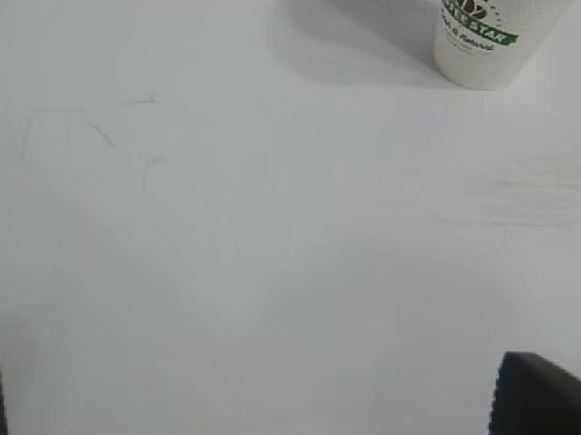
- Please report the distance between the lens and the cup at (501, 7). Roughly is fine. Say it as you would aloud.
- three hundred forty-eight millimetres
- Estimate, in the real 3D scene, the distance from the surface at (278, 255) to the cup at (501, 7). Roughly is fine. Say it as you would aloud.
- one hundred sixty-four millimetres
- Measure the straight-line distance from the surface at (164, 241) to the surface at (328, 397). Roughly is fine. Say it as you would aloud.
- one hundred twenty millimetres
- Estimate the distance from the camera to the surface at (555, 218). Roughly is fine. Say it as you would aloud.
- three hundred eighty-six millimetres
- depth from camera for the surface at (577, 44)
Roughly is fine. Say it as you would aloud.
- four hundred thirty-five millimetres
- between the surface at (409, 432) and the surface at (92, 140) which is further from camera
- the surface at (92, 140)
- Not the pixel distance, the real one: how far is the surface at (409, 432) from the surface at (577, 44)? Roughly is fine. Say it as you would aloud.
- two hundred fifty-seven millimetres
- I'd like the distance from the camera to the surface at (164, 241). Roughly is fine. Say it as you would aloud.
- three hundred seventy-six millimetres
